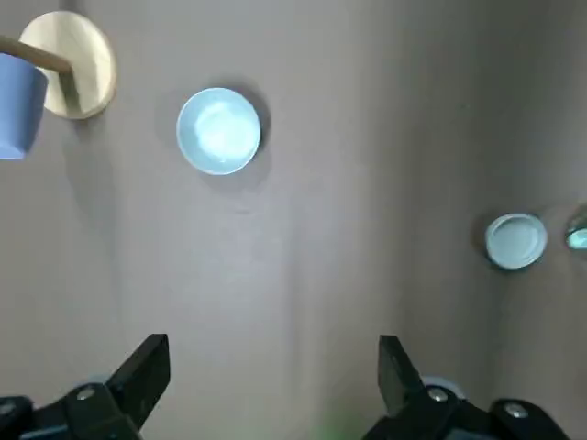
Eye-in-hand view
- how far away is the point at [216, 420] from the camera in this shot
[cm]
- 65.8 cm.
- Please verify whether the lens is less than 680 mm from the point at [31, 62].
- Yes.
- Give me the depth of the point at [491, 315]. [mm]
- 581 mm.
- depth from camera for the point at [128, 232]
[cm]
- 59.4 cm.
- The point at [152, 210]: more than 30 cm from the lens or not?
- Yes.
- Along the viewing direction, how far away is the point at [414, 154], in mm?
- 536 mm.
